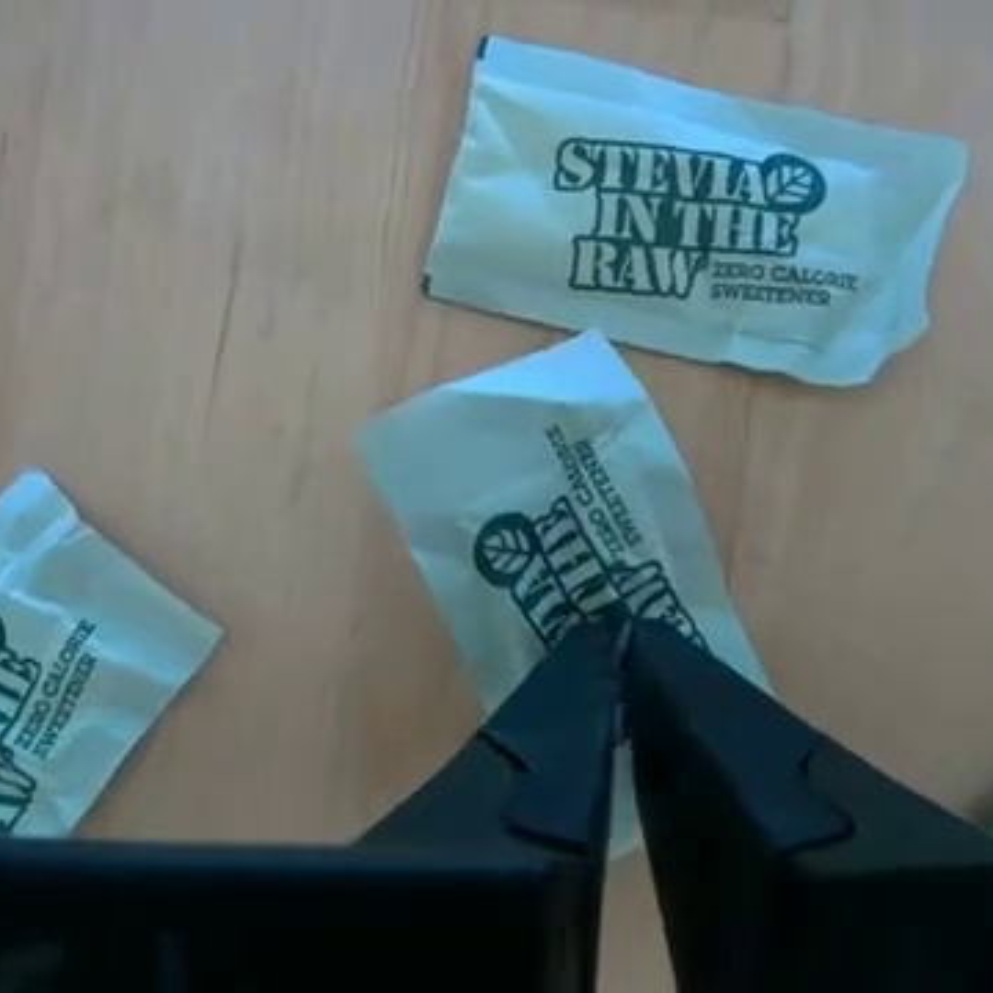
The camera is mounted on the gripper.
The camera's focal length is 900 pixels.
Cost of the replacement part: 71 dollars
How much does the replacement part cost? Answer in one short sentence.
The replacement part costs 71 dollars.
Confirm or deny: the Stevia sachet located at (707,216) is wider than 0.6 inches. Write 1 for yes and 0 for no.
1
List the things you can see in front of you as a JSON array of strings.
["sweetener packet", "sweetener packet", "sweetener packet", "black gripper jaws", "tabletop"]
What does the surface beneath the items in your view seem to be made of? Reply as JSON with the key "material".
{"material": "wood"}
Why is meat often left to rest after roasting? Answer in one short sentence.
Resting helps the meat keep its juices when it is cut.
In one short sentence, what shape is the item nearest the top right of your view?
It is roughly rectangular, with one ragged end.
